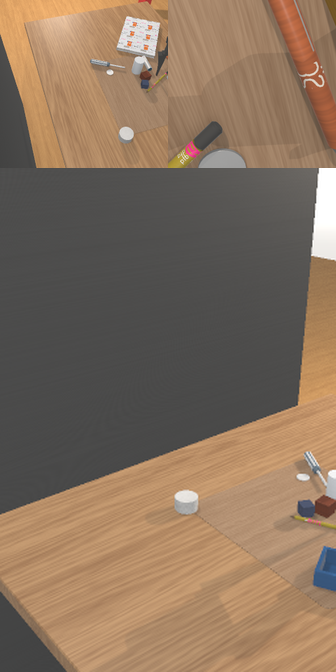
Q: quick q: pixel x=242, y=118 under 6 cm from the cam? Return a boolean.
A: false
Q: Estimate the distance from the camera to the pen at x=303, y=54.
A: Along the camera's viewing axis, the pen at x=303, y=54 is 9.1 cm out.
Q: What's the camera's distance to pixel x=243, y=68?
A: Judging by eye, pixel x=243, y=68 is 9.7 cm from the camera.
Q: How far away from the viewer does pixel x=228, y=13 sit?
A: The estimated depth of pixel x=228, y=13 from the camera is 8.7 cm.
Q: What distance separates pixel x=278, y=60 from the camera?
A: Relative to the camera, pixel x=278, y=60 sits at a depth of 9.9 cm.
